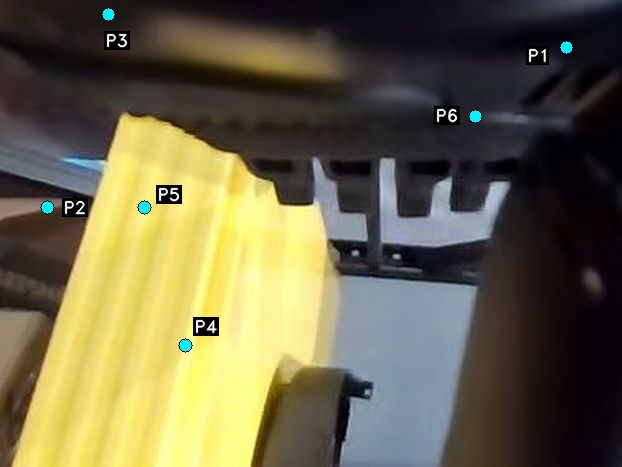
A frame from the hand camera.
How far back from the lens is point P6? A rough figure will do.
Approximately 6 cm.
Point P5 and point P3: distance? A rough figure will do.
Looks like 16 cm.
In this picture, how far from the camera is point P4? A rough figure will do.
18 cm or so.
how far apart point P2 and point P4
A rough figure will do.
Around 40 cm, point to point.
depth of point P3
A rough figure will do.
Point P3 sits about 5 cm away.
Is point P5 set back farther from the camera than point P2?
Nope
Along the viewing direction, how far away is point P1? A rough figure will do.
About 4 cm from the camera.
